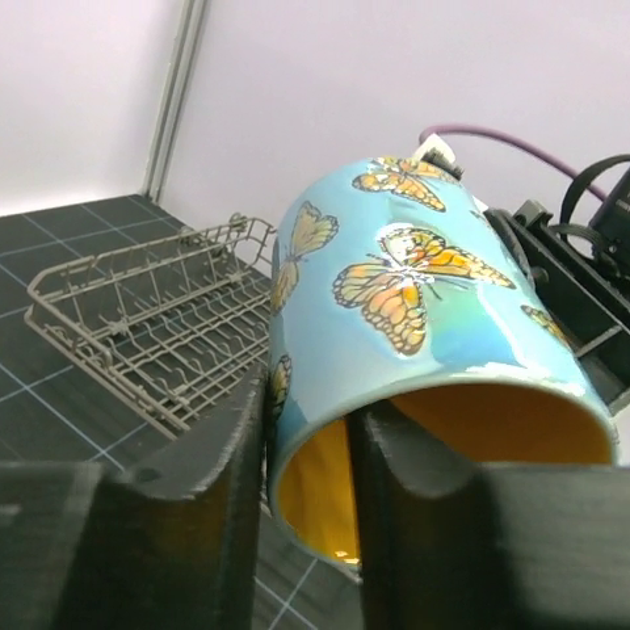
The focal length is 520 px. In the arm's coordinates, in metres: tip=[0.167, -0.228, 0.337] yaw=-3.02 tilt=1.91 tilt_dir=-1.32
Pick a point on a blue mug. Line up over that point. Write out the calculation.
Blue mug: at (403, 305)
Going straight down, the gripper lands at: (307, 380)
Gap right in the image ≈ 0.009 m
Gap up in the image ≈ -0.018 m (measured parallel to the ground, though from here the point appears above the landing spot)
Image right, in the arm's axes = (cos(yaw), sin(yaw)) = (cos(-3.02), sin(-3.02)) = (-0.993, -0.121)
Image up, in the arm's axes = (-sin(yaw), cos(yaw)) = (0.121, -0.993)
Move = gap right * image right + gap up * image up = 0.009 * (-0.993, -0.121) + (-0.018) * (0.121, -0.993) = (-0.011, 0.017) m
Goal = tip + move = (0.167, -0.228) + (-0.011, 0.017) = (0.156, -0.211) m
Distance to move = sqrt((-0.011)^2 + 0.017^2) = 0.02025 m
Lined up before moving (within 0.02 m)? 0.02025 >= 0.02, so no
